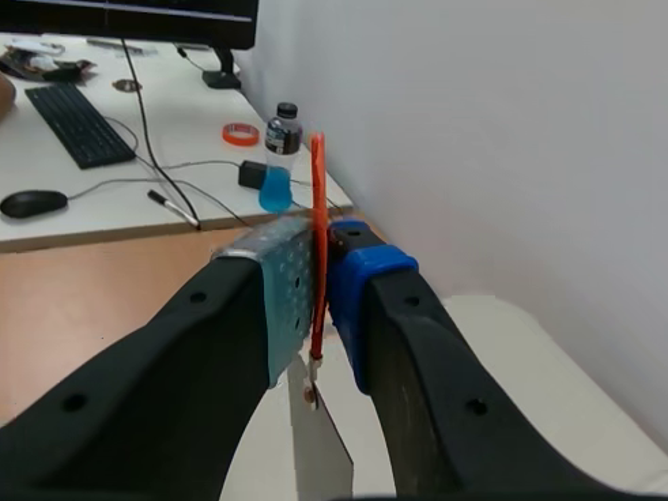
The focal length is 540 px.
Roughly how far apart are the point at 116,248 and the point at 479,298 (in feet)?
2.04

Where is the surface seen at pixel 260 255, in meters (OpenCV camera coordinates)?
(-0.014, 0.001, 0.104)

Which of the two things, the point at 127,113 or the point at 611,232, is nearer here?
the point at 611,232

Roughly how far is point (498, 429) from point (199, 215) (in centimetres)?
100.8

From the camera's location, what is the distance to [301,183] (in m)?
1.19

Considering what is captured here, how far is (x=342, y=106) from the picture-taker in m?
1.19

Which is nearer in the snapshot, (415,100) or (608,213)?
(608,213)

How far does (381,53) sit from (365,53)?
0.06 meters

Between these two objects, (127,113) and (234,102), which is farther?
(234,102)

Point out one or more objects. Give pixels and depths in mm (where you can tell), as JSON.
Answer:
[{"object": "orange handle", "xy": [321, 230], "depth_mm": 124}, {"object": "plate", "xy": [321, 445]}, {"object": "keyboard", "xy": [79, 124], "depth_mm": 1194}]

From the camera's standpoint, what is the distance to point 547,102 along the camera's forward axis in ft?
2.33

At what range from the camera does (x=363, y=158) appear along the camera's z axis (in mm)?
1135

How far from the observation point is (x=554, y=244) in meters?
0.74

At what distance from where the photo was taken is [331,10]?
1160mm

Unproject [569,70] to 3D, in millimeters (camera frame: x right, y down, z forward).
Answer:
(312, -240, 674)

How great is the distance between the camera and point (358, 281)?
4.01 inches

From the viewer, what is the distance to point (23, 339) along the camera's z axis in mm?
753

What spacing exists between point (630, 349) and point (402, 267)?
67.7 cm
